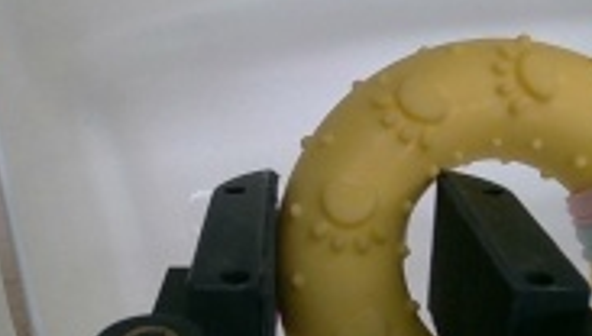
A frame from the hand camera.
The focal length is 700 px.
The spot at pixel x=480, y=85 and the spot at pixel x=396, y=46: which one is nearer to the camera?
spot at pixel x=480, y=85
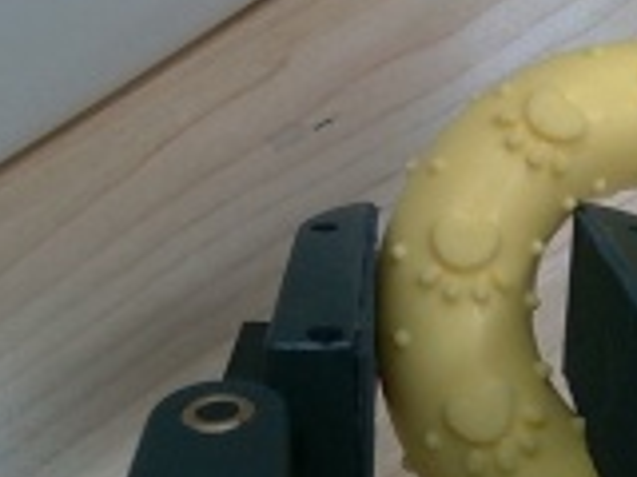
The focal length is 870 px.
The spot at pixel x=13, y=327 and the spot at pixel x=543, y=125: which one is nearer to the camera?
spot at pixel x=543, y=125
